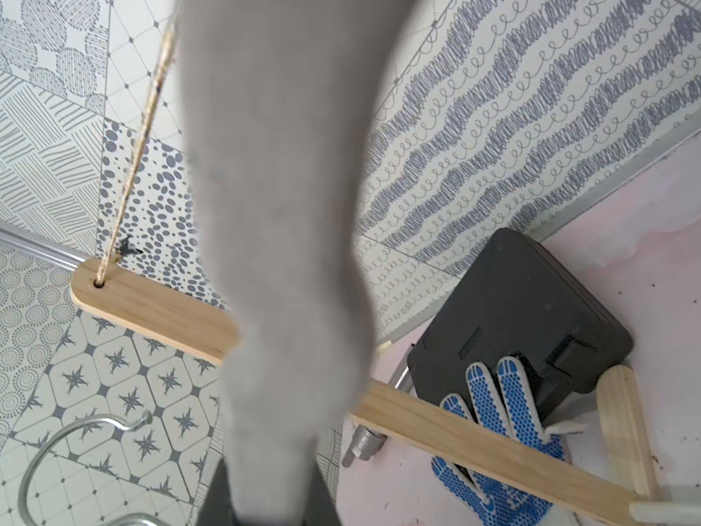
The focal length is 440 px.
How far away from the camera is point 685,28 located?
45.2cm

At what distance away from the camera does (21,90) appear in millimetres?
538

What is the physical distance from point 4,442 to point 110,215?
39.9 cm

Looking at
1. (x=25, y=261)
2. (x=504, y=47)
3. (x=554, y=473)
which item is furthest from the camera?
(x=25, y=261)

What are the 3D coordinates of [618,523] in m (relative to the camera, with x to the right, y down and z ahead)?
(0.192, 0.179, 0.392)

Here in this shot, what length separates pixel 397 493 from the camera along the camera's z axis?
707 millimetres

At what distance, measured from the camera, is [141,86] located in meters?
0.53

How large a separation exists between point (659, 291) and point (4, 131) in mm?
868

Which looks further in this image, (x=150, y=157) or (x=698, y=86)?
(x=150, y=157)

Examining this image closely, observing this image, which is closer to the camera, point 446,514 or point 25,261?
point 446,514

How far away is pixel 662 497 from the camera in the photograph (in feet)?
1.36

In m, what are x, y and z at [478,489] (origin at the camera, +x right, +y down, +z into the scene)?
(0.125, 0.218, 0.515)

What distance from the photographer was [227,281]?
0.215 ft

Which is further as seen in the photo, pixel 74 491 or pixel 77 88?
pixel 74 491

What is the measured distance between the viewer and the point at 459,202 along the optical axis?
2.081 ft

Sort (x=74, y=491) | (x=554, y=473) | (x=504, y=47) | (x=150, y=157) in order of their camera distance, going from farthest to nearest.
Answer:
(x=74, y=491), (x=150, y=157), (x=504, y=47), (x=554, y=473)

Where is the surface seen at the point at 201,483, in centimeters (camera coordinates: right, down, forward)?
(-27.8, 37.5, 79.2)

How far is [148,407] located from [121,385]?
6.6 cm

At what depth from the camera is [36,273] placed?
0.79m

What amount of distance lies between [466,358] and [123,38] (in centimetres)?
54.9

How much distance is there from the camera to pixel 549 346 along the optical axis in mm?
469

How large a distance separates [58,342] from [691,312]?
90.7 cm

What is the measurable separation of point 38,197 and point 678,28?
90.9cm
